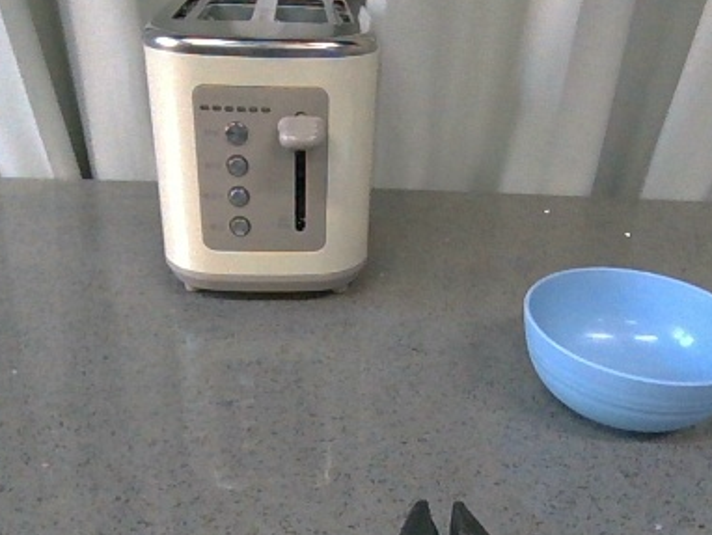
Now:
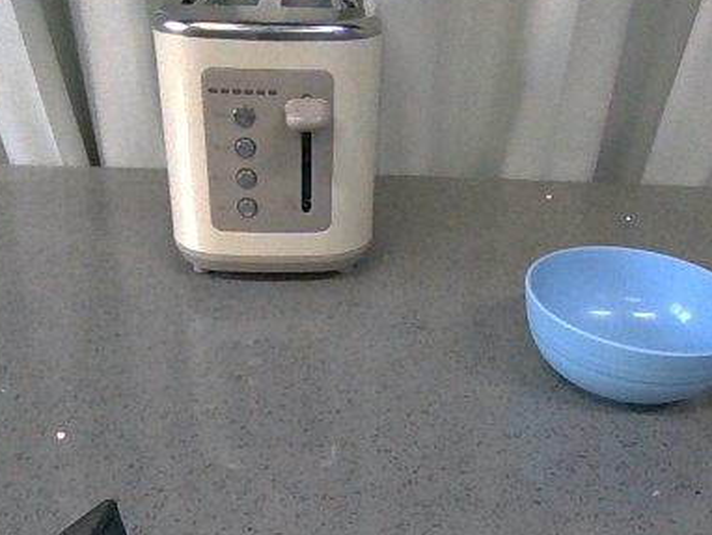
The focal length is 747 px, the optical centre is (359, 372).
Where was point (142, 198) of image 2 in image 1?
[134, 213]
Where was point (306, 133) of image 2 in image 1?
[300, 151]
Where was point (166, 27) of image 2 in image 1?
[157, 42]
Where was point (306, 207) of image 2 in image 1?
[300, 226]
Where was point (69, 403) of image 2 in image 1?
[55, 430]
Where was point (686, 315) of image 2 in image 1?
[689, 340]
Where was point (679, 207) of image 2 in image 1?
[679, 223]
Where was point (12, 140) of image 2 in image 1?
[1, 152]
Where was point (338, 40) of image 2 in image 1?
[332, 56]
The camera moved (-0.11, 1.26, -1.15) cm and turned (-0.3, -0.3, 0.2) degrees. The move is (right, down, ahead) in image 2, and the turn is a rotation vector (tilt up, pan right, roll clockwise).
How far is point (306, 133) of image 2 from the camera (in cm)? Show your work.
Match in image 1: (300, 151)
Lens distortion: small
With the camera's turn undone = (300, 151) rotated by (0.3, 0.3, -0.2) degrees = (303, 147)
Shift in y = 147 - 133 = 14 px
Pixels from centre = 147 - 372 = -225 px
Depth = (focal length · move down - pixels from centre · move ahead) / shift = (747 · 1.26 - (-225) · (-1.15)) / 14 = (941.22 - 258.75) / 14 = 682.47 / 14 = 48.7 cm
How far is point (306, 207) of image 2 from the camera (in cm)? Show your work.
Match in image 1: (300, 226)
Lens distortion: small
With the camera's turn undone = (300, 226) rotated by (0.3, 0.3, -0.2) degrees = (303, 222)
Shift in y = 222 - 207 = 15 px
Pixels from centre = 222 - 372 = -150 px
Depth = (focal length · move down - pixels from centre · move ahead) / shift = (747 · 1.26 - (-150) · (-1.15)) / 15 = (941.22 - 172.5) / 15 = 768.72 / 15 = 51.2 cm
